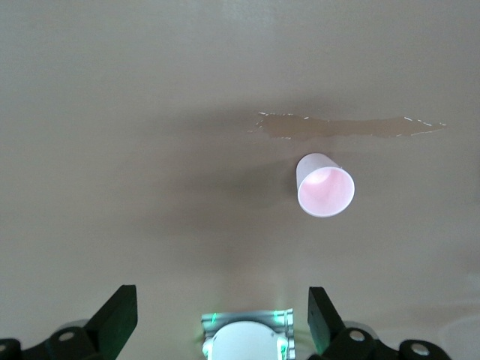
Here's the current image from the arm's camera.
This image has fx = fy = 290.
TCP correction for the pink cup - right: 0.139m; up: 0.031m
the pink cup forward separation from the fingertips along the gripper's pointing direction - 0.291m
